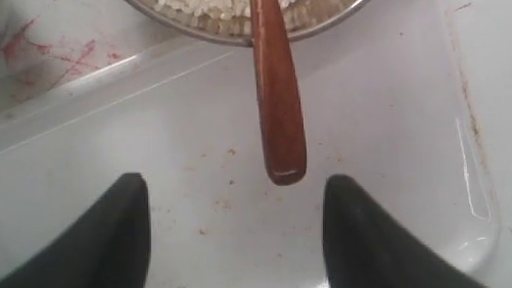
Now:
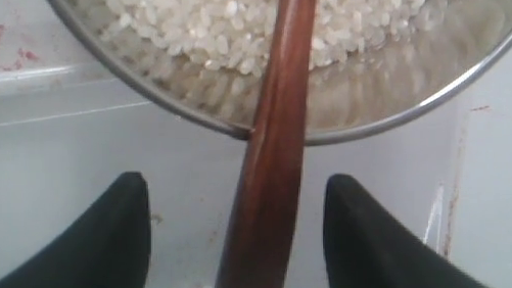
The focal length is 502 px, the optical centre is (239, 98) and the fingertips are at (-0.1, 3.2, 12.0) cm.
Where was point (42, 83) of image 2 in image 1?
[127, 68]
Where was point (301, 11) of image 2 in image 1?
out of view
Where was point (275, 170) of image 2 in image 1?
[272, 56]
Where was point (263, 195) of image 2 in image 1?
[270, 73]
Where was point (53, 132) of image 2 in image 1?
[143, 101]
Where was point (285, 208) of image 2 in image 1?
[287, 78]
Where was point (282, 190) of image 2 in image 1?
[281, 68]
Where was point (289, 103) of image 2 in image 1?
[268, 14]
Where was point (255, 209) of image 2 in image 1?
[268, 83]
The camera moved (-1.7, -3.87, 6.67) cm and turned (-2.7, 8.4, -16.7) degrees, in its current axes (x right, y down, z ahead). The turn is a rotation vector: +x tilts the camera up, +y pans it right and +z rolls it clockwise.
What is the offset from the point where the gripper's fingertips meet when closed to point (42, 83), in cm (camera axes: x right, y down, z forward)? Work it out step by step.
Same point in image 1: (127, 68)
Lens distortion: small
Corrected for the turn = (127, 68) rotated by (2.7, -8.4, 16.7) degrees = (65, -1)
Parallax in y = -1 - 83 = -84 px
Pixels from centre = -1 - 98 = -99 px
Depth = (focal length × move down - pixels from centre × move ahead) / parallax = (502 × (-3.87) - (-99) × 6.67) / (-84) = (-1942.74 - (-660.33)) / (-84) = -1282.41 / (-84) = 15.3 cm
Right of the camera = (x - centre x) × depth / focal length = (42 - 239) × 15.3 / 502 = -6.0 cm
Down from the camera = (y - centre y) × depth / focal length = (83 - 98) × 15.3 / 502 = -0.5 cm
From the fingertips = (right, down, depth) - fingertips = (-6.0, -0.5, 15.3) - (-0.1, 3.2, 12.0) = (-5.9, -3.7, 3.3) cm
Would the fingertips close on that exact spot? no
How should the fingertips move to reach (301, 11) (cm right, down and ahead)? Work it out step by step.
Same point in image 1: out of view, so can't triangulate
Depth ≈ 11.8 cm
Right of the camera = (x - centre x) × depth / focal length = (301 - 239) × 11.8 / 502 = 1.5 cm
Down from the camera = (y - centre y) × depth / focal length = (11 - 98) × 11.8 / 502 = -2.0 cm
From the fingertips = (right, down, depth) - fingertips = (1.5, -2.0, 11.8) - (-0.1, 3.2, 12.0) = (1.6, -5.2, -0.2) cm
Would the fingertips close on that exact spot? no
